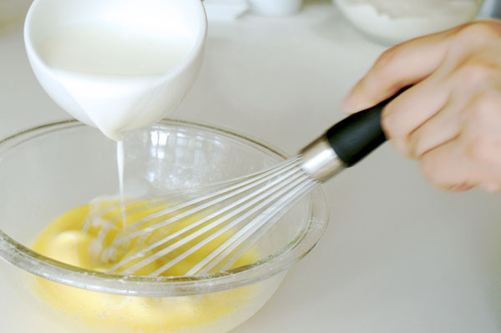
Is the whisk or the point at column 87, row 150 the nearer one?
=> whisk
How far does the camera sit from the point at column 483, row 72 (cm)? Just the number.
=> 47.0
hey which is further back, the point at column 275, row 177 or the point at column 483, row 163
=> point at column 275, row 177
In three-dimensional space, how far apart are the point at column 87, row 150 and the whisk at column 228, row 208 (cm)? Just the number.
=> 13.1
